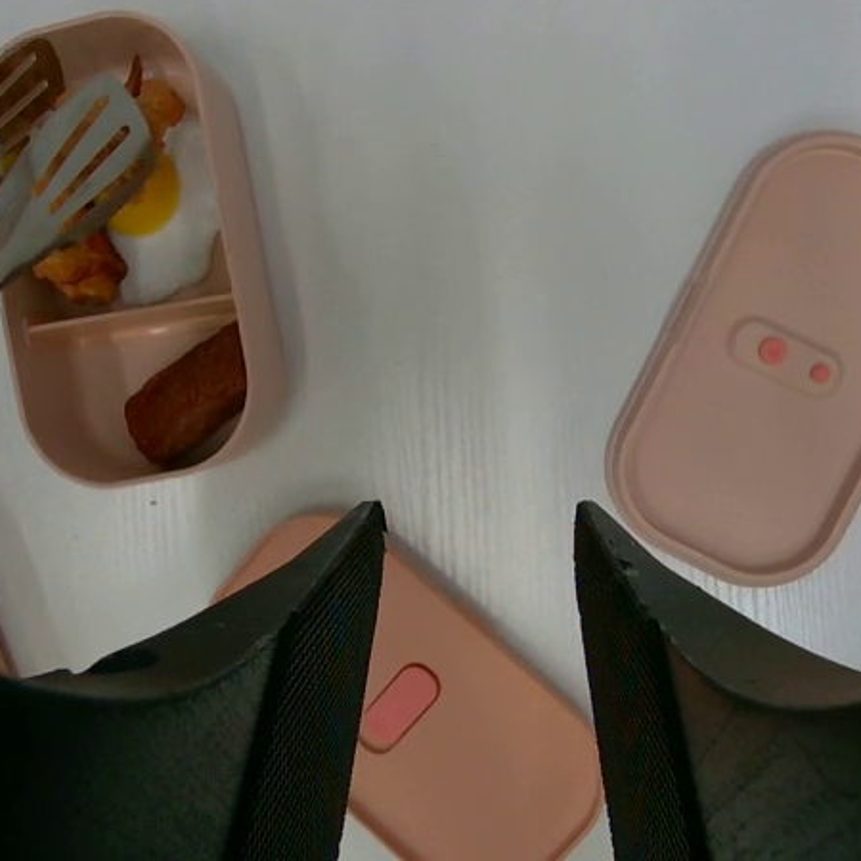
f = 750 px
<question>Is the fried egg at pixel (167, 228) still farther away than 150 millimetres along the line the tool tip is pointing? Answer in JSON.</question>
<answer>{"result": true}</answer>
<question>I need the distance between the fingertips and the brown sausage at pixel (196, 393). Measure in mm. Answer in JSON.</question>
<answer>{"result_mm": 208}</answer>
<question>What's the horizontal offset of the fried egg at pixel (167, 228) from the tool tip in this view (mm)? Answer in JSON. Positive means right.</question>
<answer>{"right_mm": -139}</answer>
